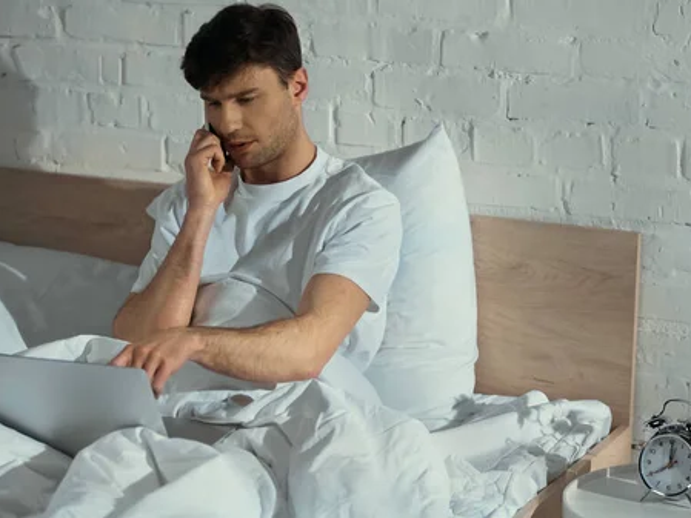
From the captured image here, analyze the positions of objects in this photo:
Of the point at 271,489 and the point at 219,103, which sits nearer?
the point at 271,489

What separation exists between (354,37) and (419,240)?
0.46 m

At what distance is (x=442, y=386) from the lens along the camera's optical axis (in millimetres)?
2624

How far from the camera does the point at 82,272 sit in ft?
9.76

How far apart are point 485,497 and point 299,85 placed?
2.68ft

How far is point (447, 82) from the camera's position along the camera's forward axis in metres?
2.79

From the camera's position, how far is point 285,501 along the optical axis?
200 cm

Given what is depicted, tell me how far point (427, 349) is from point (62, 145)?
1.04m

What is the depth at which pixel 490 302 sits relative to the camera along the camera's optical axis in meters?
2.79

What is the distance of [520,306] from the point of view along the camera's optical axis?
9.04 ft

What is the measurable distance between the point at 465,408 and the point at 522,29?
697 mm

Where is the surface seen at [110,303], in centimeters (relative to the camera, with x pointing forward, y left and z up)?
(291, 46, -9)

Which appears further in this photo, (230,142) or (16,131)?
(16,131)

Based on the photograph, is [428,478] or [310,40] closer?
[428,478]

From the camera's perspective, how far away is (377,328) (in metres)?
2.56

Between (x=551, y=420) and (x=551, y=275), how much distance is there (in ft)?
0.99

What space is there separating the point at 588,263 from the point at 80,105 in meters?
1.17

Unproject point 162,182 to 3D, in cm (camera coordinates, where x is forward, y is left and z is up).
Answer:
(311, 38, 16)

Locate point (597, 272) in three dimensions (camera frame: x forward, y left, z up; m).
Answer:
(2.67, -0.45, -0.02)

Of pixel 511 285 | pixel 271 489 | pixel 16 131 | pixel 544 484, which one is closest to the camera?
pixel 271 489

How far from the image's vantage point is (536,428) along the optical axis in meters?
2.50

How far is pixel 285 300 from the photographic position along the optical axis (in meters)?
2.52

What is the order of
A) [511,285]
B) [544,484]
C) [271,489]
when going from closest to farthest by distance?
[271,489]
[544,484]
[511,285]
